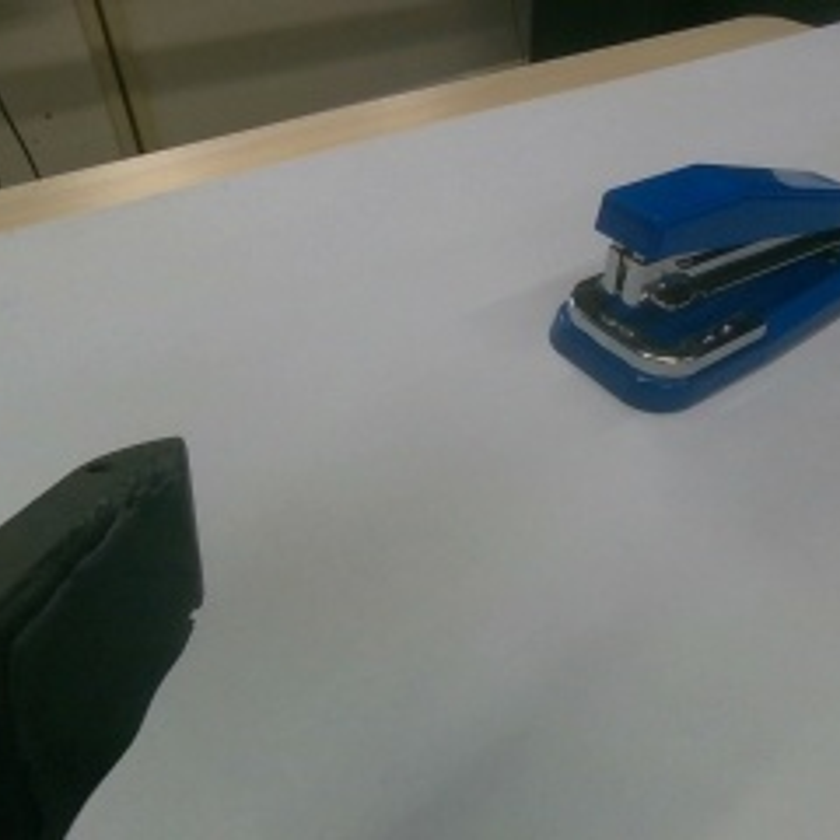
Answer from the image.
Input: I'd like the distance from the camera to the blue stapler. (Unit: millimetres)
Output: Roughly 252 mm.
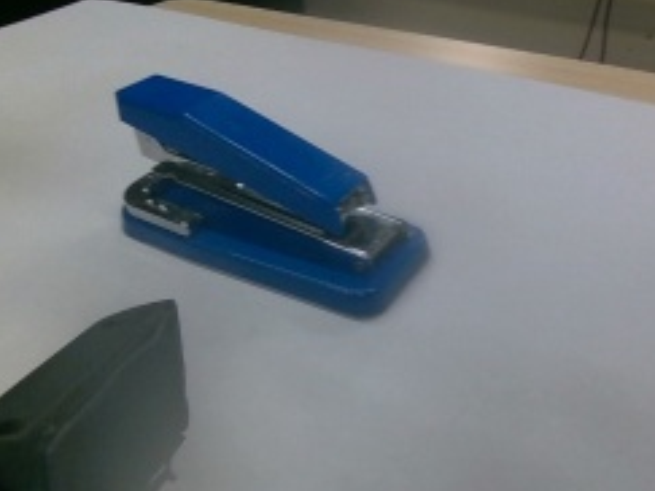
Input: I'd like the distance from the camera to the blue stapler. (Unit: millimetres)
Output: Roughly 230 mm.
